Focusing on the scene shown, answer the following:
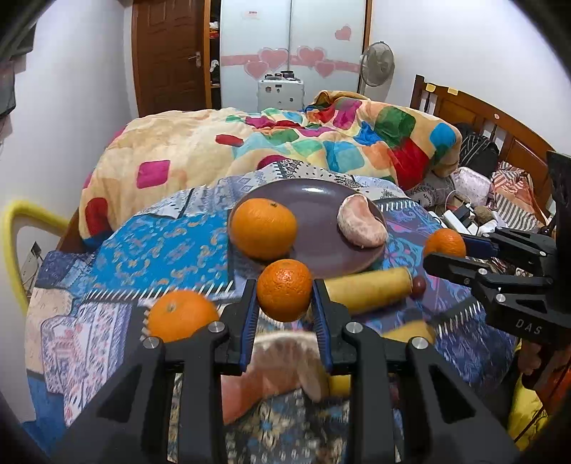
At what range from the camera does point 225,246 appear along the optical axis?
25.2 cm

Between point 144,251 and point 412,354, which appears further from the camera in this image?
point 144,251

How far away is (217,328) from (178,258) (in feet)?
0.609

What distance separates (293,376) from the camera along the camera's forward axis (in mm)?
134

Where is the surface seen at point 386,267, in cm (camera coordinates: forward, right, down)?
(23.0, 11.4, 4.2)

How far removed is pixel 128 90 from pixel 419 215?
2860 mm

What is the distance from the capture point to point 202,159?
482mm

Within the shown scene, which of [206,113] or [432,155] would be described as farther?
[206,113]

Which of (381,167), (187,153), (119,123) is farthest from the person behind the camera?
(119,123)

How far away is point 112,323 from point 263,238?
0.188 metres

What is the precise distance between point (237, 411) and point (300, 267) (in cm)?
11.9

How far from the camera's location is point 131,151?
1.583 ft

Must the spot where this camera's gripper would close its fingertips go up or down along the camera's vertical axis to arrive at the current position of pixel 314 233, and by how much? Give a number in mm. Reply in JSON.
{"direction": "up", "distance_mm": 30}

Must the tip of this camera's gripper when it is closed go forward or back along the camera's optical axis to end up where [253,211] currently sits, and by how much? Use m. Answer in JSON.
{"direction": "forward", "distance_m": 0.070}

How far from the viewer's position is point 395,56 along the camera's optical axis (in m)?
1.261

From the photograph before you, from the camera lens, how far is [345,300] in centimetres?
16.6

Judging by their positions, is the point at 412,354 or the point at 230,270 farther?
the point at 230,270

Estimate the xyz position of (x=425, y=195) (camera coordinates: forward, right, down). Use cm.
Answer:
(61.7, 46.4, -11.6)

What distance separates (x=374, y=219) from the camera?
24.8cm

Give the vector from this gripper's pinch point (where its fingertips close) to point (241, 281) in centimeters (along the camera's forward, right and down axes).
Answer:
(8.4, -4.5, 1.7)

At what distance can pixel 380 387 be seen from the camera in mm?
48

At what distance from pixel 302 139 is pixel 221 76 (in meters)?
1.527

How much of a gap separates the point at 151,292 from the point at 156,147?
482 millimetres

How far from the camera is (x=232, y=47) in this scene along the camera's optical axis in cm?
134.8

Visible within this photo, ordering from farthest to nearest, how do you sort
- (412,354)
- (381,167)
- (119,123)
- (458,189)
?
1. (119,123)
2. (458,189)
3. (381,167)
4. (412,354)

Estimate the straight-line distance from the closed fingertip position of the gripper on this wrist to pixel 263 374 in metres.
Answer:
0.071

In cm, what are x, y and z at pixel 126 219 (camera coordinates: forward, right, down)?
(44.0, -39.7, -2.6)
